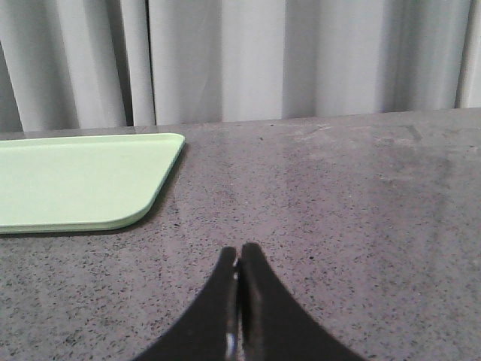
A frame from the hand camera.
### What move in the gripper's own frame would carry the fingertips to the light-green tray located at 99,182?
left by 166 mm, then down by 91 mm, then forward by 299 mm

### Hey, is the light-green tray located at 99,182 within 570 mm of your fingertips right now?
yes

